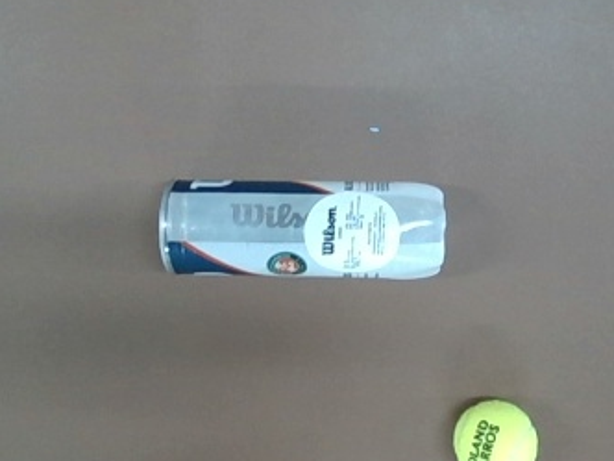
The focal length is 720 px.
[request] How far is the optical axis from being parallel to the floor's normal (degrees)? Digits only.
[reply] 11
